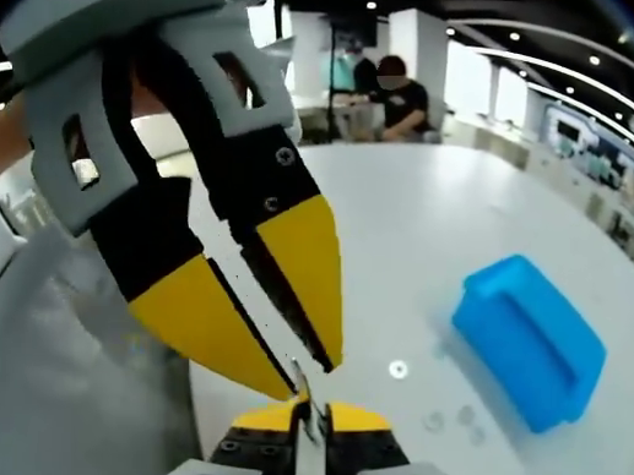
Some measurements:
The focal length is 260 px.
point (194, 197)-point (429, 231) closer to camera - Point (429, 231)
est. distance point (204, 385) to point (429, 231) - 13.7 inches
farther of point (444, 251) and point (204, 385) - Point (444, 251)
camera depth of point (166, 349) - 7.8 inches
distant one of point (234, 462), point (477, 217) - Point (477, 217)
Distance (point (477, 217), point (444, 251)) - 6.4 inches
